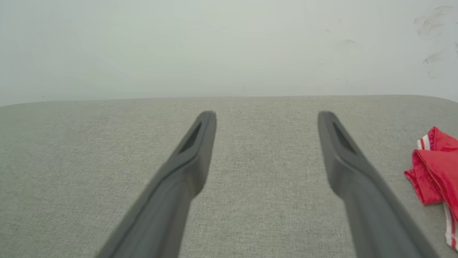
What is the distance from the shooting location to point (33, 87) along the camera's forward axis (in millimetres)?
852

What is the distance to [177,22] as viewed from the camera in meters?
0.641

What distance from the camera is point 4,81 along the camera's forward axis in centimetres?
86.7

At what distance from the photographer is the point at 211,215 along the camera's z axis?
292 mm

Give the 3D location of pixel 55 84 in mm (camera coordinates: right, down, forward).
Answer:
(-522, -136, 826)

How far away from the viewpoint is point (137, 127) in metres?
0.472

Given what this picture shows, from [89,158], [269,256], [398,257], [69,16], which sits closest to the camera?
[398,257]

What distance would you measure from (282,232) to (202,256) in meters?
0.079

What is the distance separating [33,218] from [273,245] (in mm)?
275

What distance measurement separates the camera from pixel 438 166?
0.255 meters

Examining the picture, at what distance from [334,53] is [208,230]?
513 millimetres

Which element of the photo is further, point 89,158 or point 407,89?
point 407,89

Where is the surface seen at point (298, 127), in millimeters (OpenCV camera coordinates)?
(112, -3, 407)

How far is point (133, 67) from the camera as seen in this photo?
737 millimetres

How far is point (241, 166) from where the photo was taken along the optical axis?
348 mm

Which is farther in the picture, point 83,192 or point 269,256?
point 83,192

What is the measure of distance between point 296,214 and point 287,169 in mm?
66

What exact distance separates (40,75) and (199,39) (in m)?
0.518

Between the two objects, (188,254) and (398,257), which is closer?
(398,257)

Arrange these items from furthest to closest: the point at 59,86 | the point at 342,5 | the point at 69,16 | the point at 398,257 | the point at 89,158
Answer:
the point at 59,86
the point at 69,16
the point at 342,5
the point at 89,158
the point at 398,257

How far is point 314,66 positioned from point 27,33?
798 millimetres

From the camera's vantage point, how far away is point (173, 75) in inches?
28.46

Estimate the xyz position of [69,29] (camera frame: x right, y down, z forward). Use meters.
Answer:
(-0.425, -0.267, 0.716)
